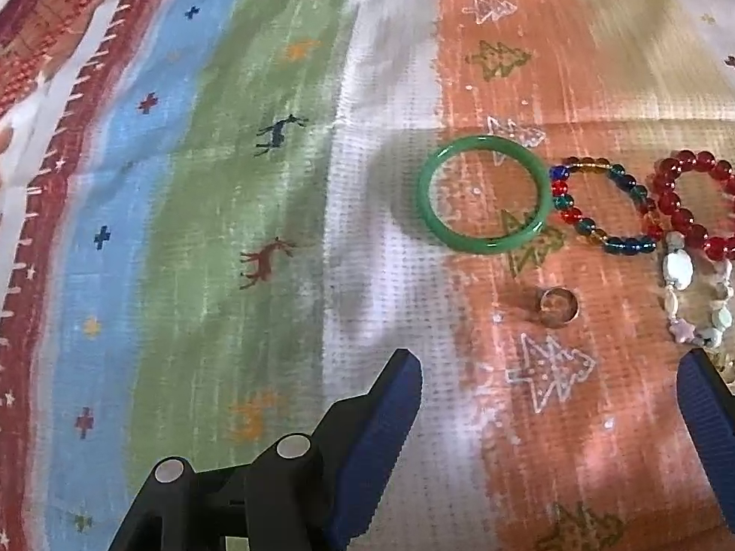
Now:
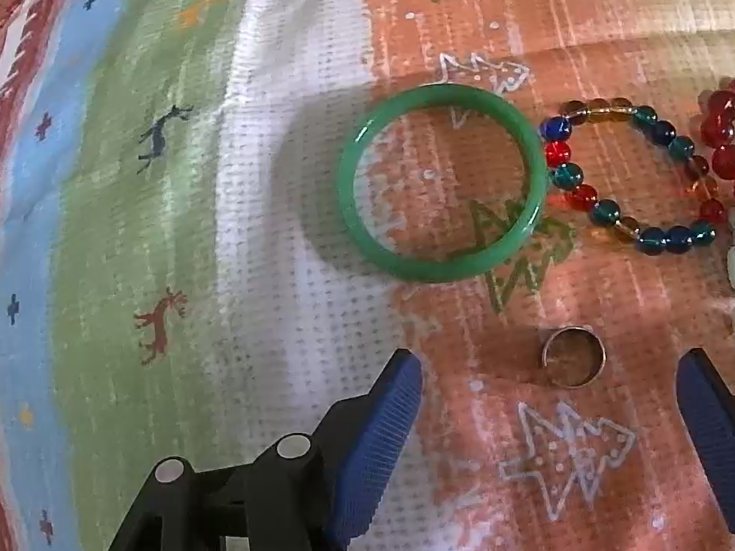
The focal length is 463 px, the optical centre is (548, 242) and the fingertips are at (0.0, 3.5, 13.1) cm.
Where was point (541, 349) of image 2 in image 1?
[539, 301]
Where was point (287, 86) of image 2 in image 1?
[380, 119]
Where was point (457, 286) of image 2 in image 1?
[489, 258]
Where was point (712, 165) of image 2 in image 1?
[657, 205]
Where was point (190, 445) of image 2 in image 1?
[276, 344]
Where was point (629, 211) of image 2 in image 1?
[601, 226]
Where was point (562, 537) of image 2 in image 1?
[542, 425]
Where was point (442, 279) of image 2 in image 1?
[481, 253]
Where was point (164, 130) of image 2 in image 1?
[283, 130]
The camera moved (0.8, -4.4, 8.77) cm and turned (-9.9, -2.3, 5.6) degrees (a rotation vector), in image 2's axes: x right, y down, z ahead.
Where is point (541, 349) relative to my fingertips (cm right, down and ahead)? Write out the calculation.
In image 1: (539, 301)
Lens distortion: small
Corrected for the turn = (539, 301) rotated by (9.9, 2.3, -5.6) degrees = (559, 220)
Shift in y = 220 - 349 = -129 px
Pixels from centre = 220 - 242 = -22 px
Depth = (focal length * move down - pixels from centre * move ahead) / shift = (463 * (-4.4) - (-22) * 8.77) / (-129) = (-2037.2 - (-192.94)) / (-129) = -1844.26 / (-129) = 14.3 cm
Right of the camera = (x - centre x) * depth / focal length = (541 - 548) * 14.3 / 463 = -0.2 cm
Down from the camera = (y - centre y) * depth / focal length = (349 - 242) * 14.3 / 463 = 3.3 cm
Offset = (right, down, depth) - fingertips = (-0.2, 3.3, 14.3) - (0.0, 3.5, 13.1) = (-0.2, -0.2, 1.2) cm
Between the fingers? maybe
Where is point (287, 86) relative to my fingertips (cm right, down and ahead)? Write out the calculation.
In image 1: (380, 119)
Lens distortion: too large to triangulate
Depth ~ 16.0 cm
Right of the camera ~ -10.7 cm
Down from the camera ~ -6.4 cm
Offset = (right, down, depth) - fingertips = (-10.7, -6.4, 16.0) - (0.0, 3.5, 13.1) = (-10.7, -9.9, 2.9) cm
Between the fingers? no
